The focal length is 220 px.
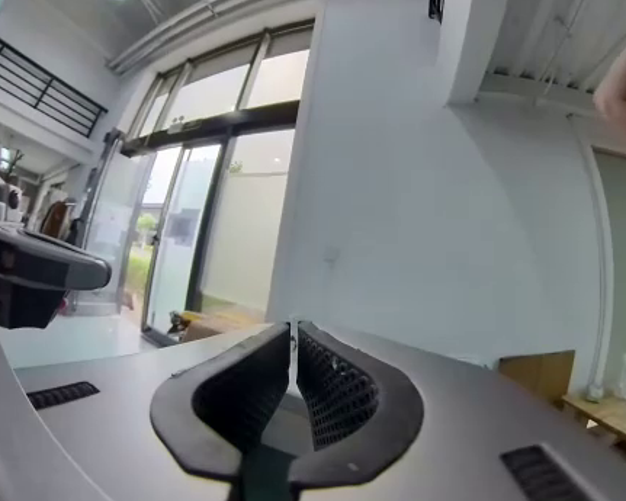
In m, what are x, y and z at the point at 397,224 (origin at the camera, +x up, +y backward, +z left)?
(0.146, -1.272, -0.502)

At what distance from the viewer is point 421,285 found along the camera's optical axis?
1195mm

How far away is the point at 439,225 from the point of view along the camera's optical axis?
1203 mm

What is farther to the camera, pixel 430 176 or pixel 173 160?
pixel 173 160

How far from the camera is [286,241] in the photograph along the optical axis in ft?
4.702

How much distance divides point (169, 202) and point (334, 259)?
2.145 meters

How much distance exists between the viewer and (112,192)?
2118 millimetres

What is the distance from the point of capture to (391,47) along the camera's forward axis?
1402mm

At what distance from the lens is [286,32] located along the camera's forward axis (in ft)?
7.386

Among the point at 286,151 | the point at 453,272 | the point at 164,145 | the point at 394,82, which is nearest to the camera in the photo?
the point at 453,272

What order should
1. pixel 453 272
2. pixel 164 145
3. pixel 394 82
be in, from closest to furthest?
pixel 453 272 < pixel 394 82 < pixel 164 145

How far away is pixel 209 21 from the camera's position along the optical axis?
7.266ft

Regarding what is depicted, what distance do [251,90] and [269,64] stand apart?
483mm

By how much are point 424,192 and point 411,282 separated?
1.771 feet

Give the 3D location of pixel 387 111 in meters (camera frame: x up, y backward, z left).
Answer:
(0.979, -1.357, -0.557)

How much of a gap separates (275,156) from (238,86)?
53.68 inches

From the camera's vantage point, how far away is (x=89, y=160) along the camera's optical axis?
2.770 metres

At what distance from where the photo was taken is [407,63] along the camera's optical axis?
1.346m

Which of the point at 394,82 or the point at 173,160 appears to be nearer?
the point at 394,82

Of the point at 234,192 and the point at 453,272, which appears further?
the point at 234,192

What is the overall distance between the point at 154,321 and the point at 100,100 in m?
4.981

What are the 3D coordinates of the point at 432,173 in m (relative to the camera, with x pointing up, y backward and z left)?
(0.456, -1.240, -0.751)

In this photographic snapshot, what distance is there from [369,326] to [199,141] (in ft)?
8.672
